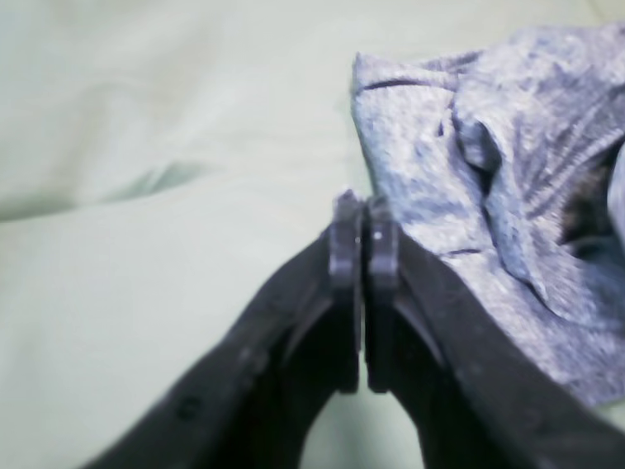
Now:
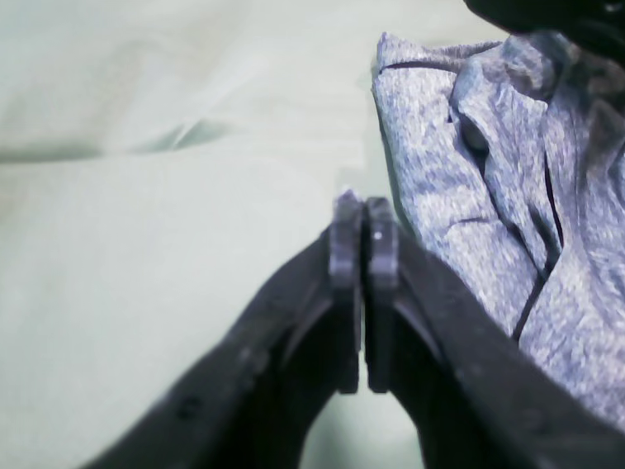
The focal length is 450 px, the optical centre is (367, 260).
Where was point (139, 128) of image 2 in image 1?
[111, 176]
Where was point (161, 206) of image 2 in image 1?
[137, 257]
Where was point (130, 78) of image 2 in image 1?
[98, 123]
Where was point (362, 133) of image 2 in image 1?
[341, 160]
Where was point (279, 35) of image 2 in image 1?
[250, 63]
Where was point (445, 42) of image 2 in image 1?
[424, 56]
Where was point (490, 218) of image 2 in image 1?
[482, 248]
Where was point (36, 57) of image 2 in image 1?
[2, 111]
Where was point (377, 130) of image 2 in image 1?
[360, 155]
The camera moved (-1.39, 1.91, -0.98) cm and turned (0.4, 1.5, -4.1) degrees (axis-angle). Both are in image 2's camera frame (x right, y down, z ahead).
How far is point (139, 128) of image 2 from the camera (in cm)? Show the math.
Same point in image 1: (111, 176)
Lens distortion: small
With the camera's turn undone = (111, 176) rotated by (-0.4, -1.5, 4.1) degrees = (102, 159)
Shift in x = 102 - 139 = -37 px
Pixels from centre = 102 - 367 = -265 px
Depth = (focal length * move right - pixels from centre * move ahead) / shift = (450 * (-1.39) - (-265) * (-0.98)) / (-37) = (-625.5 - 259.7) / (-37) = -885.2 / (-37) = 23.9 cm
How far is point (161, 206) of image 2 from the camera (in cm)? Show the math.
Same point in image 1: (137, 257)
Lens distortion: small
With the camera's turn undone = (137, 257) rotated by (-0.4, -1.5, 4.1) degrees = (123, 243)
Shift in x = 123 - 161 = -38 px
Pixels from centre = 123 - 367 = -244 px
Depth = (focal length * move right - pixels from centre * move ahead) / shift = (450 * (-1.39) - (-244) * (-0.98)) / (-38) = (-625.5 - 239.12) / (-38) = -864.62 / (-38) = 22.8 cm
